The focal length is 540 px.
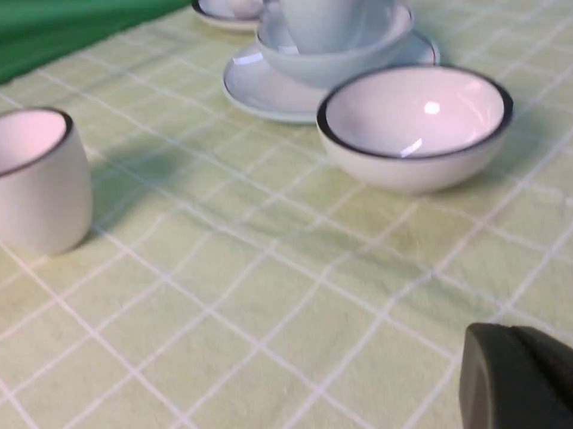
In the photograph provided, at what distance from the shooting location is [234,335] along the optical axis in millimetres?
269

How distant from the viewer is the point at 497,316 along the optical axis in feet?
0.833

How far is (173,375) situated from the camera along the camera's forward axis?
25.7cm

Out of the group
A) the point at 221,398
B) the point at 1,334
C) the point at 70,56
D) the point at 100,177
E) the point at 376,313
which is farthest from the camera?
the point at 70,56

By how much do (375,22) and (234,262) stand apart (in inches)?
9.95

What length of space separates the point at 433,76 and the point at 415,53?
109mm

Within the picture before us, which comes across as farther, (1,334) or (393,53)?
(393,53)

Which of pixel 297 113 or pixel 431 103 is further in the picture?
pixel 297 113

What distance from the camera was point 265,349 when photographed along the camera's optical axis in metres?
0.260

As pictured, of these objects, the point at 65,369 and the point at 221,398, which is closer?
the point at 221,398

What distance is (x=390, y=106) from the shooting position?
35.5cm

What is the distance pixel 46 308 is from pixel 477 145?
249mm

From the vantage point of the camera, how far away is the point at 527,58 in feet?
1.454

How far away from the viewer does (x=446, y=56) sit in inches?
18.41

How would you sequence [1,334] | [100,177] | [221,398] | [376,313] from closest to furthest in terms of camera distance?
[221,398] < [376,313] < [1,334] < [100,177]

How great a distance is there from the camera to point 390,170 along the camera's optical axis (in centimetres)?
28.5

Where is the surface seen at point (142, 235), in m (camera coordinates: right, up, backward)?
(-0.089, -0.013, -0.339)

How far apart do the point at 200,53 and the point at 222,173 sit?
0.216 metres

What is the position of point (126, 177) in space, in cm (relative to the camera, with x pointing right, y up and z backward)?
(-11.5, 2.6, -39.1)

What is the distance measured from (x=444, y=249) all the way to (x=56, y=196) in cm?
21.6

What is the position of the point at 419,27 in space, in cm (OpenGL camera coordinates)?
(12.9, 18.1, -52.2)

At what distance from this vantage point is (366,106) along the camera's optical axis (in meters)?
0.353

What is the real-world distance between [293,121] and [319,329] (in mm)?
199
